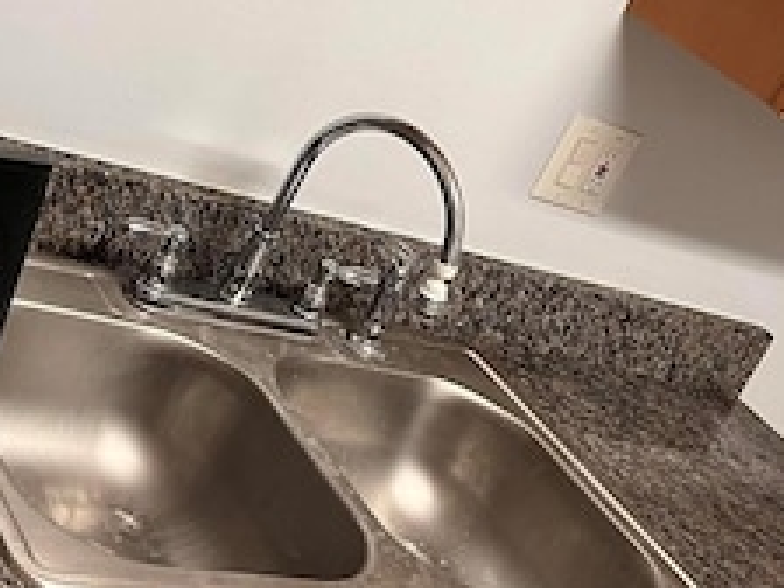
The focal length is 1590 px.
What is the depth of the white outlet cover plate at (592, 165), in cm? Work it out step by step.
Edge pixels: (611, 123), (562, 208)
Actual size ≈ 12.0 cm
Size in pixels = √((611 - 562)² + (208 - 123)²) = 98 px
Distance = focal length · actual size / size in pixels = 1590 · 12.0 / 98 = 194.7 cm
